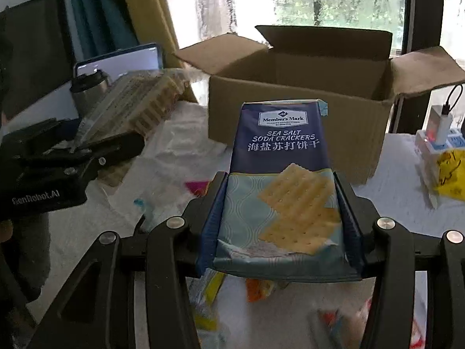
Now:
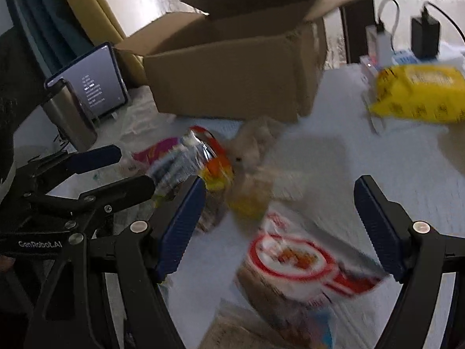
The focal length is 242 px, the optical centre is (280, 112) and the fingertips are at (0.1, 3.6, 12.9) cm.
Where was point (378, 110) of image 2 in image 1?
[440, 190]
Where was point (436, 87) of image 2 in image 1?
out of view
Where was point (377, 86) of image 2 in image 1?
[437, 165]
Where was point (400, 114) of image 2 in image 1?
[457, 195]
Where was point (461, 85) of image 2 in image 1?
out of view
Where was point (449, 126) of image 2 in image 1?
out of view
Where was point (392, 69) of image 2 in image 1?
[453, 152]
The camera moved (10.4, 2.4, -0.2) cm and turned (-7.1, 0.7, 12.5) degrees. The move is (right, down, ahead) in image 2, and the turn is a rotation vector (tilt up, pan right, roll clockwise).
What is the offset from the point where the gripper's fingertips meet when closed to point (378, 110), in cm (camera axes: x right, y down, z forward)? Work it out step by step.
Match in image 1: (440, 190)
Lens distortion: too large to triangulate
Estimated depth ≈ 25.9 cm
Right of the camera ≈ 11.1 cm
Down from the camera ≈ -0.2 cm
From the fingertips = (right, down, depth) - fingertips = (11.1, -0.2, 25.9) - (0.1, 3.6, 12.9) = (11.0, -3.8, 13.0) cm
Between the fingers? no
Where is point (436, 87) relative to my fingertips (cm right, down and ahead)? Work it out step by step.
Match in image 1: out of view, so can't triangulate
Estimated depth ≈ 23.1 cm
Right of the camera ≈ 17.7 cm
Down from the camera ≈ -2.8 cm
From the fingertips = (right, down, depth) - fingertips = (17.7, -2.8, 23.1) - (0.1, 3.6, 12.9) = (17.6, -6.4, 10.2) cm
Between the fingers? no
